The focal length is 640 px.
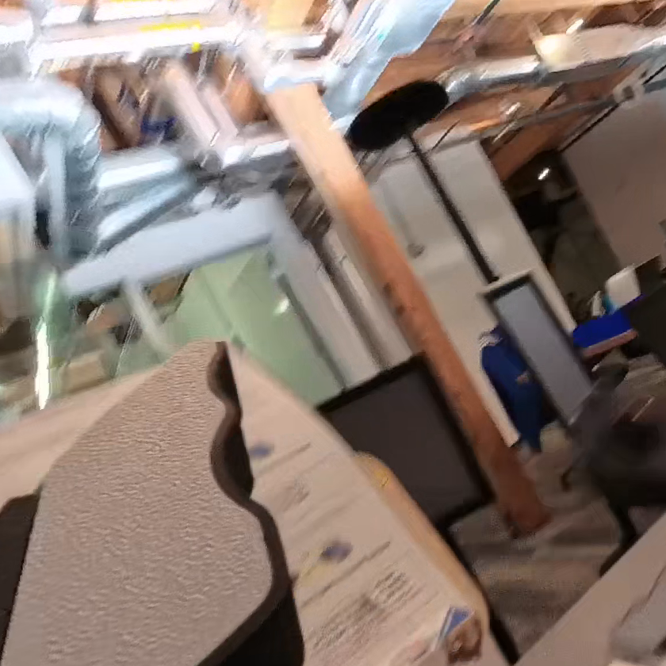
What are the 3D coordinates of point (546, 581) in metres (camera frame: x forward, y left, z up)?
(2.545, -0.921, -1.074)

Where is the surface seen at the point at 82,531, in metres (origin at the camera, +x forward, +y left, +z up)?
(0.087, 0.028, -0.025)

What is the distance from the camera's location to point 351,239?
11.443ft

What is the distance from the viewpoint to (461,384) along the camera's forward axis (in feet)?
10.96

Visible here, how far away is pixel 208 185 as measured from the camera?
4.17 metres

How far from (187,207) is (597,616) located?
13.594 feet

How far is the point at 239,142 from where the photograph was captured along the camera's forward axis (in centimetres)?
356.2

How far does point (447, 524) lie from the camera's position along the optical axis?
1143 millimetres

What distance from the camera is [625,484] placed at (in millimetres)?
187

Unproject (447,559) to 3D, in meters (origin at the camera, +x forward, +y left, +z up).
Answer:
(0.590, -0.113, -0.217)

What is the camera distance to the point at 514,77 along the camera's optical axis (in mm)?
4688

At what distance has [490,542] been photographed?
3448 millimetres

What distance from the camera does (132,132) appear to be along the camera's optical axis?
4.19 meters
